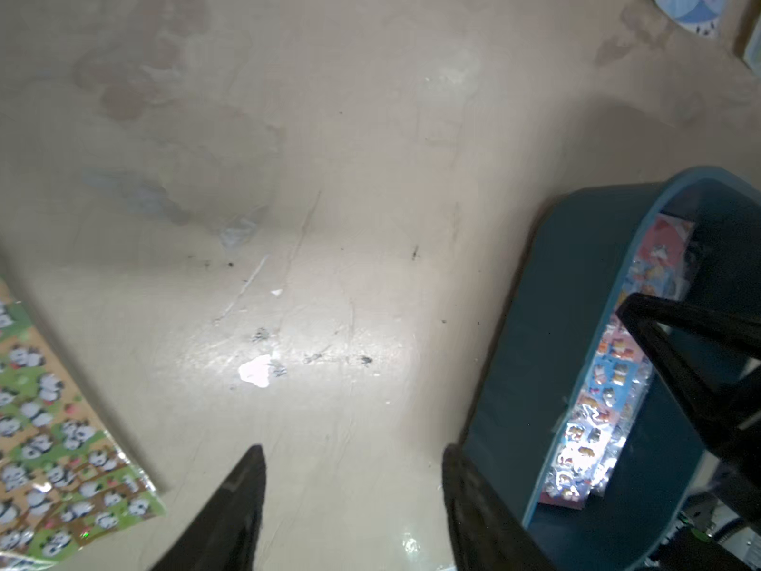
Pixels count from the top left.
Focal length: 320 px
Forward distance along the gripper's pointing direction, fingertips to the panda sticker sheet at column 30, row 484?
Approximately 30 mm
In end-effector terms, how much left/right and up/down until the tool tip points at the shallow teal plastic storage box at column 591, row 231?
Right: 128 mm and up: 31 mm
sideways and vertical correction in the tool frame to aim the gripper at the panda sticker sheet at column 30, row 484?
Left: 153 mm and down: 62 mm
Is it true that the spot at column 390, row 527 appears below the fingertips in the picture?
Yes
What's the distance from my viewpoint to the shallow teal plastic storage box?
Approximately 173 mm
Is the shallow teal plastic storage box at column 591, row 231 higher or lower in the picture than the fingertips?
Higher
